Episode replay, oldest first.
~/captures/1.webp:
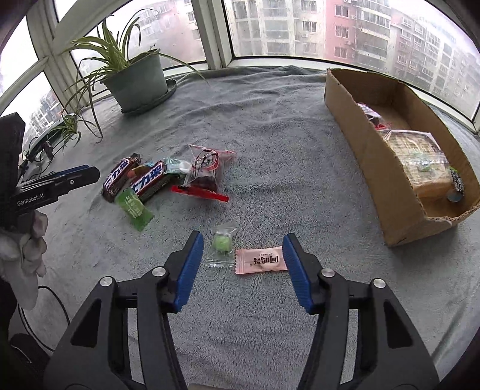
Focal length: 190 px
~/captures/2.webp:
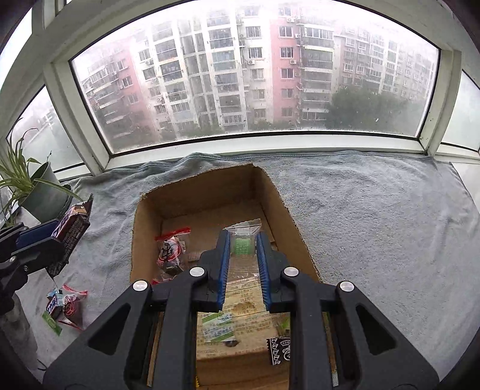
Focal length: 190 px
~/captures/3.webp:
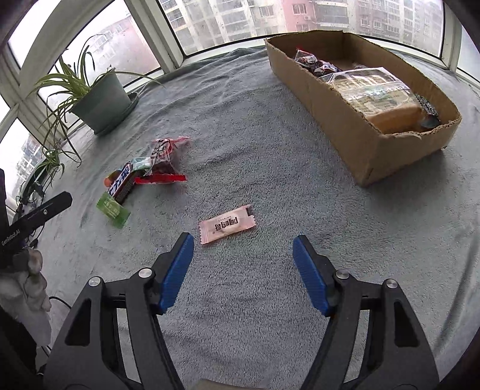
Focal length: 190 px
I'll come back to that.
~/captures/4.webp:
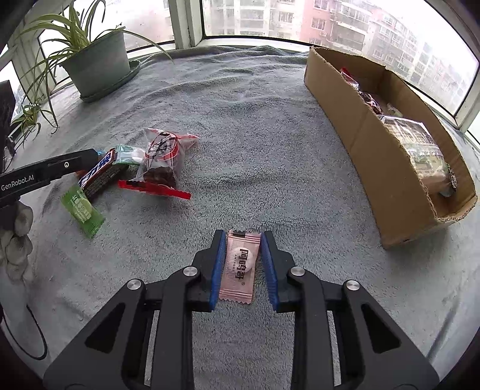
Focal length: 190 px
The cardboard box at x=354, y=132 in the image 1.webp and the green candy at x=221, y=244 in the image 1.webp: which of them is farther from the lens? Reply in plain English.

Of the cardboard box at x=354, y=132 in the image 1.webp and the green candy at x=221, y=244 in the image 1.webp, the more distant from the viewpoint is the cardboard box.

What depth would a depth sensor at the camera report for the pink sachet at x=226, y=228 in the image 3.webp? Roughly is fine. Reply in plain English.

Relative to the camera, the pink sachet at x=226, y=228 in the image 3.webp sits at a depth of 151 mm.

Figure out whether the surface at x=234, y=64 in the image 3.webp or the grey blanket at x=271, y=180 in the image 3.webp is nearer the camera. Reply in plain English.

Out of the grey blanket at x=271, y=180 in the image 3.webp and the surface at x=234, y=64 in the image 3.webp, closest to the camera is the grey blanket at x=271, y=180 in the image 3.webp.

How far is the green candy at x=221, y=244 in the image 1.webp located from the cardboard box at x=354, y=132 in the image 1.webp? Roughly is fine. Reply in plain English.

In the real scene, the green candy at x=221, y=244 in the image 1.webp and the cardboard box at x=354, y=132 in the image 1.webp are separated by 190 mm, point to point.

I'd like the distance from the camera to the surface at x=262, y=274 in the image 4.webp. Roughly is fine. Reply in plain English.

The camera is separated from the surface at x=262, y=274 in the image 4.webp by 113 mm.

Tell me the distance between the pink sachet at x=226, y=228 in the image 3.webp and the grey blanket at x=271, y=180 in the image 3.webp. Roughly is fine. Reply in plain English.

The pink sachet at x=226, y=228 in the image 3.webp and the grey blanket at x=271, y=180 in the image 3.webp are 58 mm apart.

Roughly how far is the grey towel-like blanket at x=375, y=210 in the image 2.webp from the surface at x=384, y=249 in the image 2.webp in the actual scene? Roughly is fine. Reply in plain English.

Straight-line distance, the grey towel-like blanket at x=375, y=210 in the image 2.webp to the surface at x=384, y=249 in the image 2.webp: 70 mm.

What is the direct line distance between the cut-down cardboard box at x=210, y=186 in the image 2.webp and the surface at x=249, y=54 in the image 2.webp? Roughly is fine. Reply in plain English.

The segment joining the cut-down cardboard box at x=210, y=186 in the image 2.webp and the surface at x=249, y=54 in the image 2.webp has a length of 227 mm.

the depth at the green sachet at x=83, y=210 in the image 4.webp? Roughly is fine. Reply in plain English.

The green sachet at x=83, y=210 in the image 4.webp appears at a camera distance of 120 mm.

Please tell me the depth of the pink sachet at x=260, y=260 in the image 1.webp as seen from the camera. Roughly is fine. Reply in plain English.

The pink sachet at x=260, y=260 in the image 1.webp lies at roughly 145 mm from the camera.

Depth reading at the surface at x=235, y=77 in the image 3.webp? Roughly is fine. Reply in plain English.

The camera is separated from the surface at x=235, y=77 in the image 3.webp by 287 mm.

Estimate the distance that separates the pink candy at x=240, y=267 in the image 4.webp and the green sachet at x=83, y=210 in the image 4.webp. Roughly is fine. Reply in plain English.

The estimated distance from the green sachet at x=83, y=210 in the image 4.webp to the pink candy at x=240, y=267 in the image 4.webp is 145 mm.

